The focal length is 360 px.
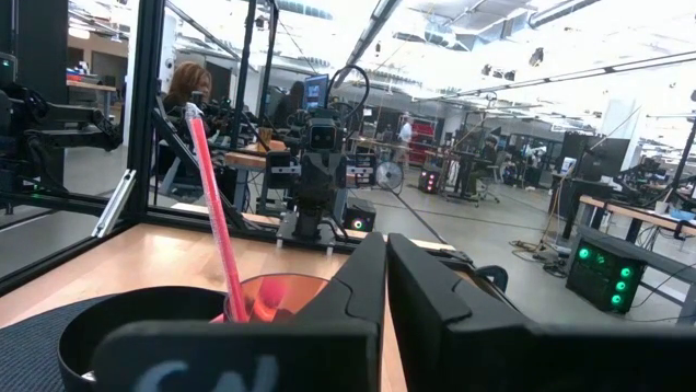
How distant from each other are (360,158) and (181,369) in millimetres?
599

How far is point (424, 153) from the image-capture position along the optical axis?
5378mm

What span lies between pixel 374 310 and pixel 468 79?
5.53 metres

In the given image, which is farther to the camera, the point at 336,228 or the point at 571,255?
the point at 571,255

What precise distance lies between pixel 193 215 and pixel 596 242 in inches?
124.12

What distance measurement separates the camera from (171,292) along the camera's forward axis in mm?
402

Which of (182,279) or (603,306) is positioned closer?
(182,279)

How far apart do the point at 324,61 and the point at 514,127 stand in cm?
296.4

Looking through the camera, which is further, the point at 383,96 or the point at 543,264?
the point at 383,96

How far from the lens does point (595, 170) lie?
3.42 m

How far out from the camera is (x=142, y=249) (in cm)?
64.9

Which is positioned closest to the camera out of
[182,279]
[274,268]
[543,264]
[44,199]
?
[182,279]

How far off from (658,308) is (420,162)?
3253mm

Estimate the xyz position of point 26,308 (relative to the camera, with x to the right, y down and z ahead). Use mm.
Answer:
(-393, 137, 429)

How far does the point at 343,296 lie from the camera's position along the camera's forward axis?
0.216ft

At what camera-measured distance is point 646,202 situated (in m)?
2.92

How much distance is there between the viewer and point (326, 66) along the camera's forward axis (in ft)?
16.59

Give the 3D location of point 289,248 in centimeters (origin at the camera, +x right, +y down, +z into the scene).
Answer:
(-13.0, 11.4, 78.4)

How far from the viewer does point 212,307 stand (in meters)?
0.42

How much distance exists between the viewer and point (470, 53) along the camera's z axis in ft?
16.18

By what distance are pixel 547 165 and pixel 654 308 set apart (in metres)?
2.71

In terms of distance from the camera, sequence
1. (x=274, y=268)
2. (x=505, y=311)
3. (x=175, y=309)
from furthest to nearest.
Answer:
(x=274, y=268) > (x=175, y=309) > (x=505, y=311)

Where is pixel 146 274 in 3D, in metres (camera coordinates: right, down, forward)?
(-0.321, 0.124, 0.558)
